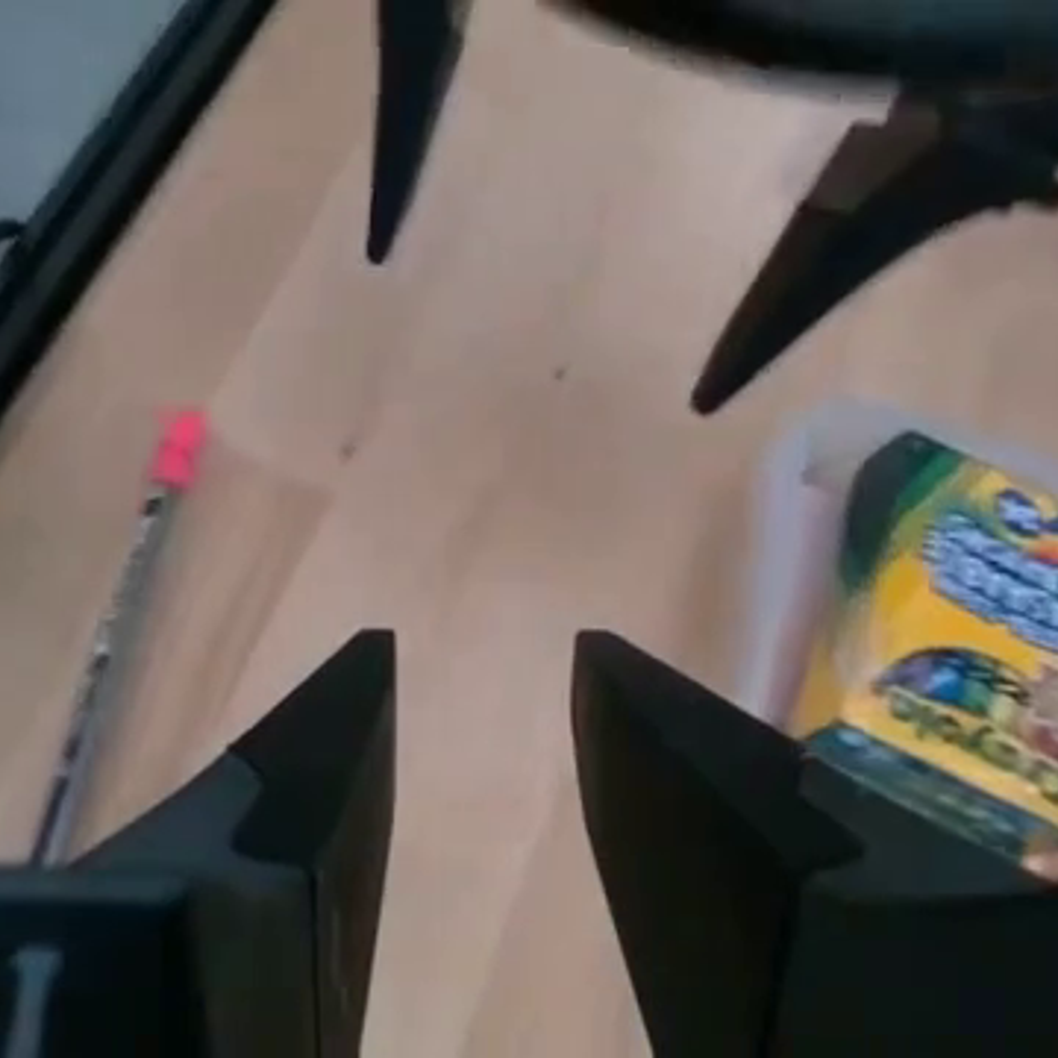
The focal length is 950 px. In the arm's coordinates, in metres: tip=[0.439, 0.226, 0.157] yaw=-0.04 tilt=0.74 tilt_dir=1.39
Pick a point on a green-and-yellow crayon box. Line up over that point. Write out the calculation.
Green-and-yellow crayon box: pixel (959, 648)
Going straight down, the gripper lands at: (353, 814)
Offset right in the picture ≈ 0.157 m
Offset up in the picture ≈ 0.041 m
Picture right, in the arm's axes = (cos(yaw), sin(yaw)) = (cos(-0.04), sin(-0.04)) = (0.999, -0.040)
Picture up, in the arm's axes = (-sin(yaw), cos(yaw)) = (0.040, 0.999)
Move = offset right · picture right + offset up · picture up = 0.157 · (0.999, -0.040) + 0.041 · (0.040, 0.999) = (0.158, 0.035) m
Target = tip + move = (0.439, 0.226) + (0.158, 0.035) = (0.597, 0.261) m
Distance to move = √(0.158² + 0.035²) = 0.162 m
Lined up before moving (within 0.02 m)? 0.162 ≥ 0.02, so no
